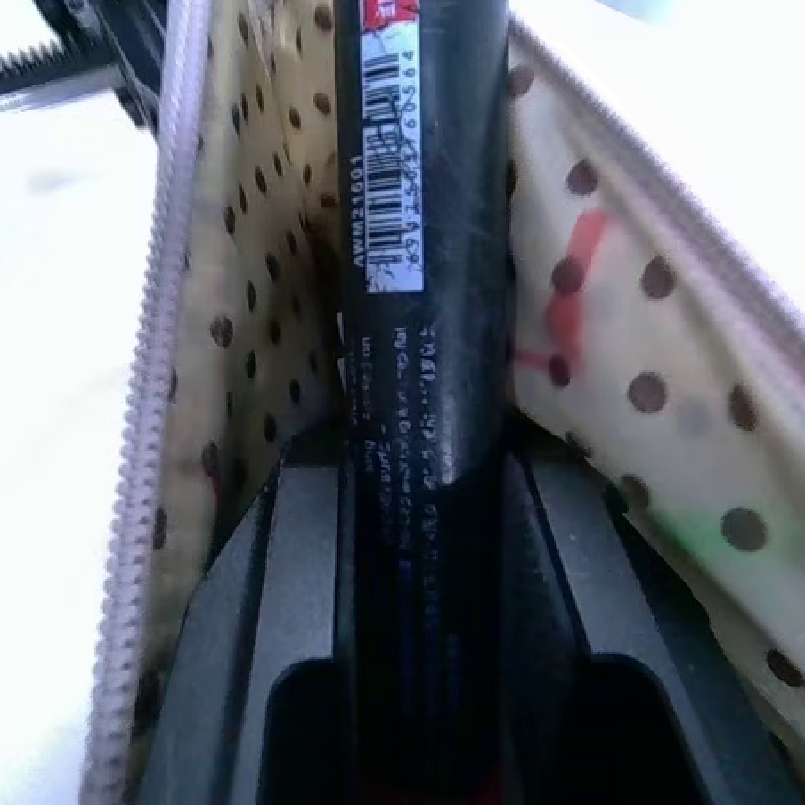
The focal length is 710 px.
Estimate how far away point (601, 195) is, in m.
0.078
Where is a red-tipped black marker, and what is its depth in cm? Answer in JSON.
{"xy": [421, 360], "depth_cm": 7.5}
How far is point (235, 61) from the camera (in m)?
0.084
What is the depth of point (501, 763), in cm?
8.0
